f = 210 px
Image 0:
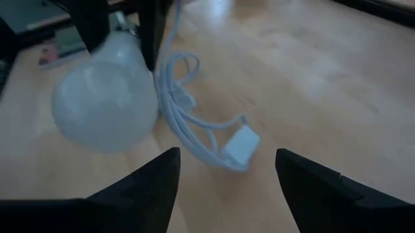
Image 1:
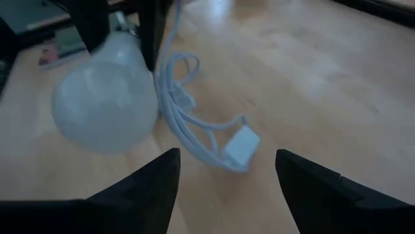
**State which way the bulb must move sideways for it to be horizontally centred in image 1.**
Right

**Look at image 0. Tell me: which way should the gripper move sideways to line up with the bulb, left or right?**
Left

